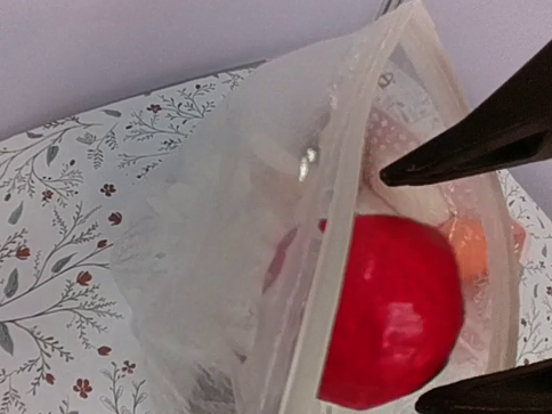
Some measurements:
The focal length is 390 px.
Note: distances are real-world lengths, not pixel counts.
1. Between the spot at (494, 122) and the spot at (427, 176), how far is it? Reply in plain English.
That's roughly 1in.
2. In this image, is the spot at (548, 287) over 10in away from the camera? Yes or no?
yes
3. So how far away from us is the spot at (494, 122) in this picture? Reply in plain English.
Around 4in.
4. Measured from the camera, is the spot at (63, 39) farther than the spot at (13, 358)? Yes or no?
yes
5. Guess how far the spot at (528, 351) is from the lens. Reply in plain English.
About 16in from the camera.
